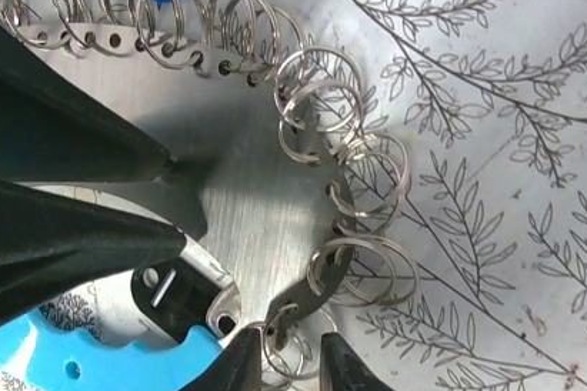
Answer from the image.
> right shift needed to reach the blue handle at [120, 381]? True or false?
False.
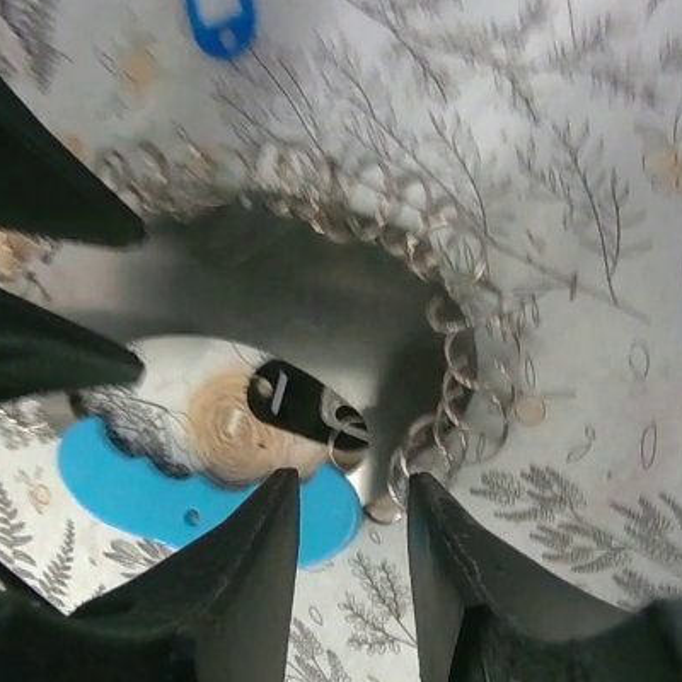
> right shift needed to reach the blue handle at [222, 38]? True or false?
False.
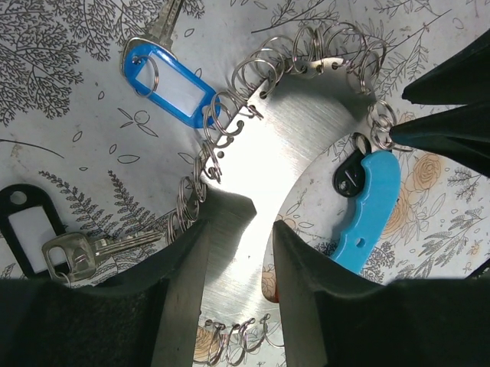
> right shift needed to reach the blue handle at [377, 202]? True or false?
True.
